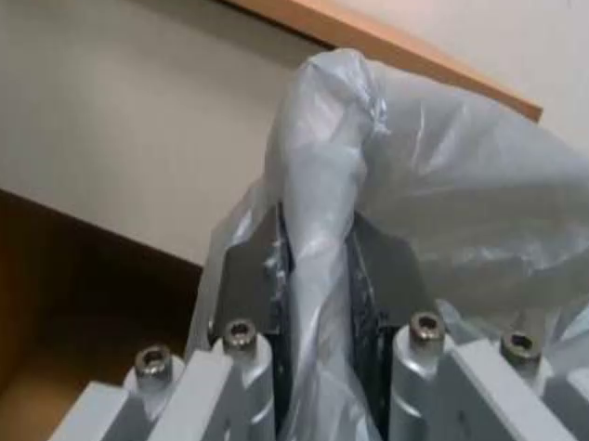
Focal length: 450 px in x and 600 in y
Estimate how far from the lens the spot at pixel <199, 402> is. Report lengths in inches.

About 3.2 inches.

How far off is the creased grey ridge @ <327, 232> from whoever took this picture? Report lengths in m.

About 0.128 metres.

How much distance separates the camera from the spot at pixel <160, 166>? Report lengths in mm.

About 333 millimetres.

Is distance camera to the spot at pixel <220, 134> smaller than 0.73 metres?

Yes.

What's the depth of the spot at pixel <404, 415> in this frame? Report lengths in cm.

About 9.7 centimetres.

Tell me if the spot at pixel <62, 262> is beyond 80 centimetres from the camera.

No.

